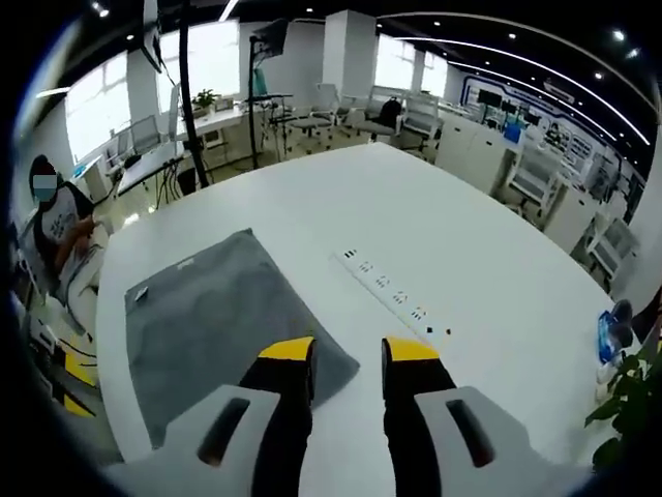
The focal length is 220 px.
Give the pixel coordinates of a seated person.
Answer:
(57, 224)

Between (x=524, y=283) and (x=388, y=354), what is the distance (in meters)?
0.49

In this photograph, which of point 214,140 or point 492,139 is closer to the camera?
point 492,139

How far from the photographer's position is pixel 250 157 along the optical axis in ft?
8.70

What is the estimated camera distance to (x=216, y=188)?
58.7 cm

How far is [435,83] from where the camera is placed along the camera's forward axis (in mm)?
5000

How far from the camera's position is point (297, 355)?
0.09m

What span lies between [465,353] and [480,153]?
235.2 centimetres

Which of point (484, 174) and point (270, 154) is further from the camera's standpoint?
point (270, 154)

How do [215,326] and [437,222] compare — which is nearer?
[215,326]

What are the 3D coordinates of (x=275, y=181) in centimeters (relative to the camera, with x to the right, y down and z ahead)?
(-20.1, -18.1, 62.1)

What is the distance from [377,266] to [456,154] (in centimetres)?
237.3

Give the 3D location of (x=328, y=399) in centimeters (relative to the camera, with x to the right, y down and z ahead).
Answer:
(-1.8, 19.9, 22.5)

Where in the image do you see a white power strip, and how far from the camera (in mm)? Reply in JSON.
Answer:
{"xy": [387, 294], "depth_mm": 352}

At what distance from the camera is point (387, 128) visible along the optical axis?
7.087 ft

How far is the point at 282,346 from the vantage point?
0.305 feet

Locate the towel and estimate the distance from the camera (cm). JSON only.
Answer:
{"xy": [208, 312], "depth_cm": 29.9}

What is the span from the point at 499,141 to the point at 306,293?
2.59 metres

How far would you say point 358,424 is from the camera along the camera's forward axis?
0.657 ft

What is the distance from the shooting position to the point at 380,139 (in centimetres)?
276.0
